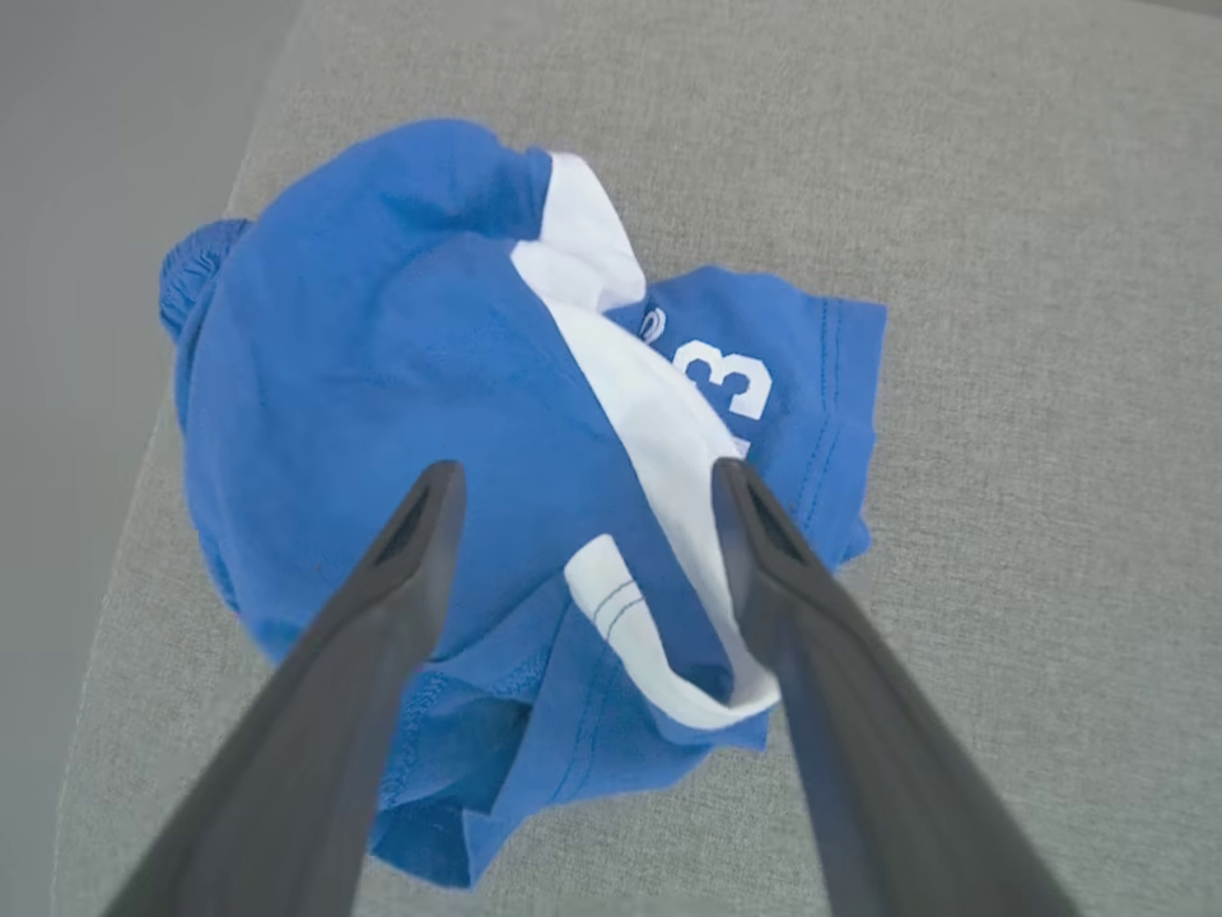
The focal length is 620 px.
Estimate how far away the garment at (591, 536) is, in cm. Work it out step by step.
Physical size ≈ 19.3 cm
Endpoints: (397, 129), (698, 760)
Size in pixels = √((698 - 397)² + (760 - 129)²) = 699 px
Distance = focal length · physical size / size in pixels = 620 · 19.3 / 699 = 17.1 cm
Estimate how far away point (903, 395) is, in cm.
20.4
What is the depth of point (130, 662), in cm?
24.0
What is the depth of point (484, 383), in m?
0.17
